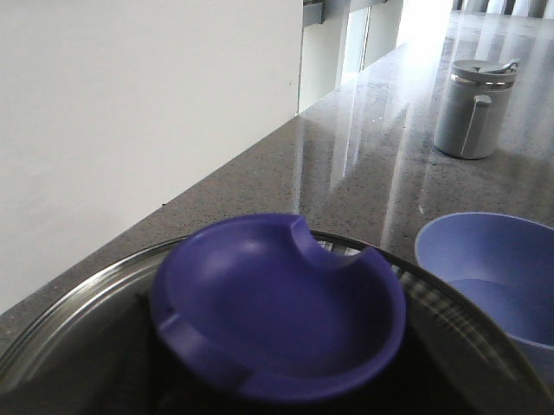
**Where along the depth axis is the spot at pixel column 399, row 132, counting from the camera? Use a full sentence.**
From the lens, the spot at pixel column 399, row 132 is about 694mm away.

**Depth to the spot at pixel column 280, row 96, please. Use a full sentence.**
The spot at pixel column 280, row 96 sits 672mm from the camera.

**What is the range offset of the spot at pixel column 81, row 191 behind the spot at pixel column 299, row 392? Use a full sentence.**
The depth of the spot at pixel column 81, row 191 exceeds that of the spot at pixel column 299, row 392 by 297mm.

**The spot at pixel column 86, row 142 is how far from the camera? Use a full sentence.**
Along the camera's viewing axis, the spot at pixel column 86, row 142 is 369mm out.

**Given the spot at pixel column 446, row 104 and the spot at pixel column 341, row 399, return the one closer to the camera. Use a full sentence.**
Of the spot at pixel column 446, row 104 and the spot at pixel column 341, row 399, the lower depth value goes to the spot at pixel column 341, row 399.

